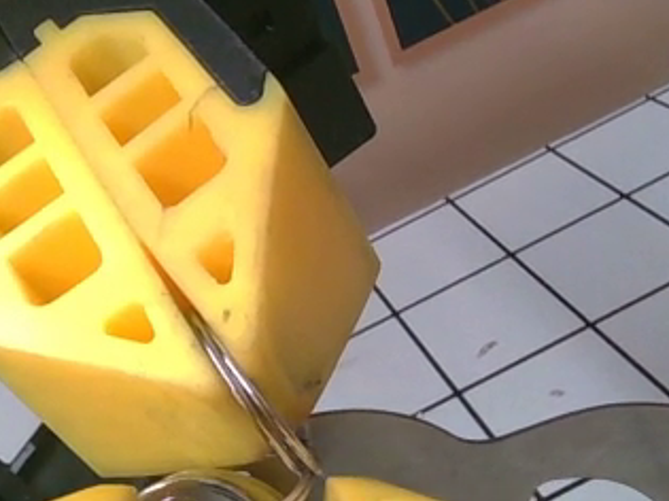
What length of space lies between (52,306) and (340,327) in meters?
0.035

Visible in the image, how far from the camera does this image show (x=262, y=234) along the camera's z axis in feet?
0.306

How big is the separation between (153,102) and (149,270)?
0.090 ft

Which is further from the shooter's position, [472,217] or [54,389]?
[472,217]

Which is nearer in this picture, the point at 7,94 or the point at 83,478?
the point at 7,94

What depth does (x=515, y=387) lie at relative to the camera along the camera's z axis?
569mm

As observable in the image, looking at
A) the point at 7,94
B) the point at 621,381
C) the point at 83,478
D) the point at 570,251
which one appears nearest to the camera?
the point at 7,94

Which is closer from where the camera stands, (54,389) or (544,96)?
(54,389)

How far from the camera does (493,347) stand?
1.976 ft

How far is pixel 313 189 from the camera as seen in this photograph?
0.344ft

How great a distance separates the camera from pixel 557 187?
0.721 meters

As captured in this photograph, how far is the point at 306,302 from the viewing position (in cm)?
9.9

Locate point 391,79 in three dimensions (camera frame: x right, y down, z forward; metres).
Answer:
(0.050, -0.155, 0.771)

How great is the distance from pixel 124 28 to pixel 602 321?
1.735ft

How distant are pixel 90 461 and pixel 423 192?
2.278ft

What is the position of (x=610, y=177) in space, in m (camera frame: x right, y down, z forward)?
(0.219, -0.060, 0.711)

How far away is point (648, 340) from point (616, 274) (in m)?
0.068

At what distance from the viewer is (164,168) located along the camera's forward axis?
10.4 centimetres

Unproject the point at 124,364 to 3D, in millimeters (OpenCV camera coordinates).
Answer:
(-23, 12, 89)

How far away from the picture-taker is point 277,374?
9.0 cm

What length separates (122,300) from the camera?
0.303ft

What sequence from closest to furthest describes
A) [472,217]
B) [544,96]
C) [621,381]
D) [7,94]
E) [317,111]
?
1. [7,94]
2. [317,111]
3. [621,381]
4. [472,217]
5. [544,96]

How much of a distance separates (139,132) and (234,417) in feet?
0.138
